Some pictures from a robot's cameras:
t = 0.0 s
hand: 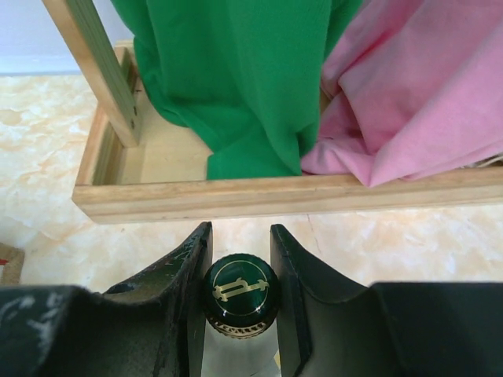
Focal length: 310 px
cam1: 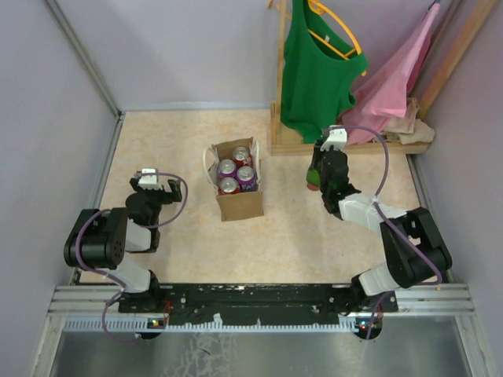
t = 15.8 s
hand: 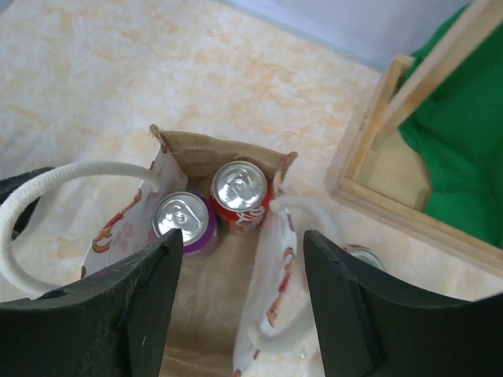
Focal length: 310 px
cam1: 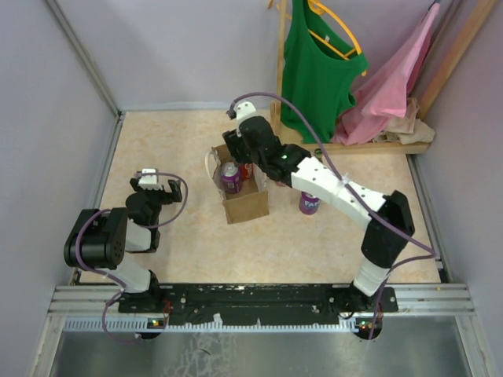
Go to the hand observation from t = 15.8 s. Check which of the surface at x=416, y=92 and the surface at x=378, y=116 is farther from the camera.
the surface at x=378, y=116
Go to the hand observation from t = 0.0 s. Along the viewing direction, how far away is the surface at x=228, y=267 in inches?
4.4 in
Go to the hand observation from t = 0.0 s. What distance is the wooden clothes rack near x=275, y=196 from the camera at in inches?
11.3 in
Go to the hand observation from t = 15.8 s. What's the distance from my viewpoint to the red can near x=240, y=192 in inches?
12.1 in
